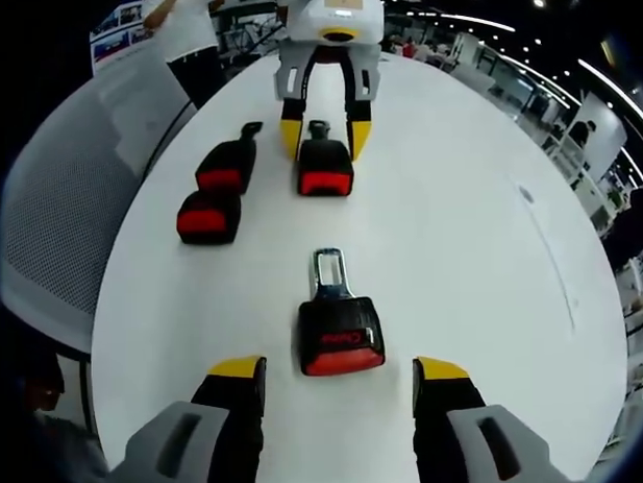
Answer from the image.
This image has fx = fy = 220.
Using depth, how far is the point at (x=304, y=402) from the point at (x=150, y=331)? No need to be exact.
13 cm.

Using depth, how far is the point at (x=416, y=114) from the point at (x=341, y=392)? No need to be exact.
48 cm.

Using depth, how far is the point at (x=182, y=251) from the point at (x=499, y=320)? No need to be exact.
31 cm.

